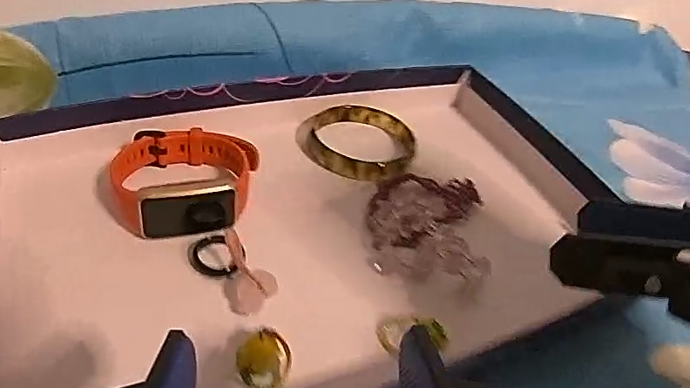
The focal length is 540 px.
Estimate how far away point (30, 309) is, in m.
0.191
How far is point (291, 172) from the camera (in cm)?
27.4
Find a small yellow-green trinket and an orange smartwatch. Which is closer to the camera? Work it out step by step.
Small yellow-green trinket: pixel (264, 357), depth ≈ 18.2 cm
Orange smartwatch: pixel (177, 207), depth ≈ 22.1 cm
Depths: 18.2 < 22.1
Closer: small yellow-green trinket
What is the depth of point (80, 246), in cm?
21.9
